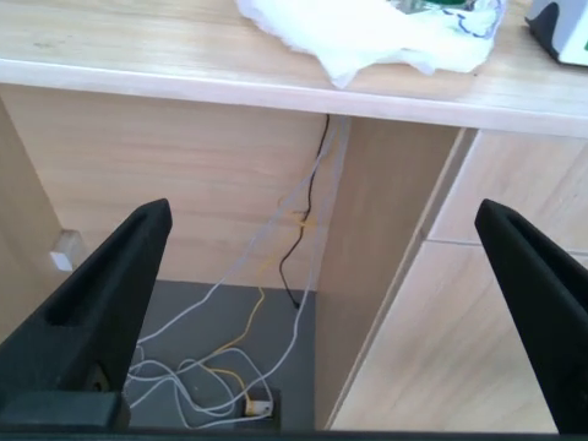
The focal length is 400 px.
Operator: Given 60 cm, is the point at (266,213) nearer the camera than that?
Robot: Nope.
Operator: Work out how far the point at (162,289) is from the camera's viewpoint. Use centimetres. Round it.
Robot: 132 cm.
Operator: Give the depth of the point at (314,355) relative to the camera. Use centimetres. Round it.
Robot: 120 cm.
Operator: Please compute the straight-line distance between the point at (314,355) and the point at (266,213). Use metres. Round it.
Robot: 0.45 m.
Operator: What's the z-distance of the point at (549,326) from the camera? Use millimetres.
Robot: 96 mm.
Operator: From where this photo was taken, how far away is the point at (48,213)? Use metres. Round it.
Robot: 1.11 m.
